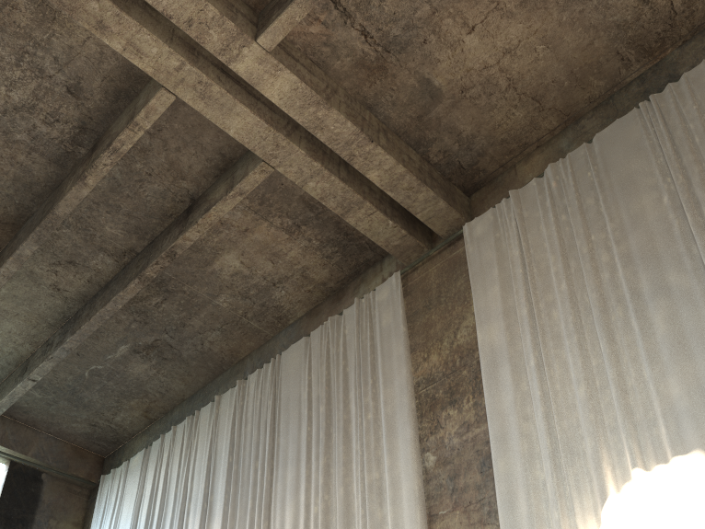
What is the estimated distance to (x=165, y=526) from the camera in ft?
39.9

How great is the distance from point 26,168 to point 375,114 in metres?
4.52

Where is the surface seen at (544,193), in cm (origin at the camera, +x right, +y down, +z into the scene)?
(225, -82, 967)

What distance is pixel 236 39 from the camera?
8826 mm

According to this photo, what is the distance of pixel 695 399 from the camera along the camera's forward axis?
6.74 metres

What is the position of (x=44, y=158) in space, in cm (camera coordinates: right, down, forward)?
(-390, -132, 1055)

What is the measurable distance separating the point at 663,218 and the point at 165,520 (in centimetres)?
854

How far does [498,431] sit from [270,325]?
216 inches

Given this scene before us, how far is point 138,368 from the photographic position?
44.6 ft

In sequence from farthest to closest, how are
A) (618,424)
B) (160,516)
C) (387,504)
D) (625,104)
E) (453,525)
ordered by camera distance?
(160,516) → (625,104) → (387,504) → (453,525) → (618,424)

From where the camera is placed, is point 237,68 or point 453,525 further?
point 237,68

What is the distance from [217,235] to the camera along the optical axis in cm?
1149

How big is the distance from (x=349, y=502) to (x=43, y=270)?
230 inches

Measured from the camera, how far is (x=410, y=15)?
925 cm

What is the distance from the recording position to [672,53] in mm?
9554

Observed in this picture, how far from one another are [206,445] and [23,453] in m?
4.20

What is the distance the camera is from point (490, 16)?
30.4 feet

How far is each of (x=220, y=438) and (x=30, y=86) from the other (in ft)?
18.4

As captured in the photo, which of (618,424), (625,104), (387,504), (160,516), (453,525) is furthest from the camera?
(160,516)

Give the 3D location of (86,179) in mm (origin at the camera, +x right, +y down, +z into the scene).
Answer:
(-3239, -1012, 10093)

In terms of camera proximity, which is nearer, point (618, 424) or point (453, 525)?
point (618, 424)

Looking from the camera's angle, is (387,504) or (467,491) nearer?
(467,491)

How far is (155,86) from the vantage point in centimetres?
949
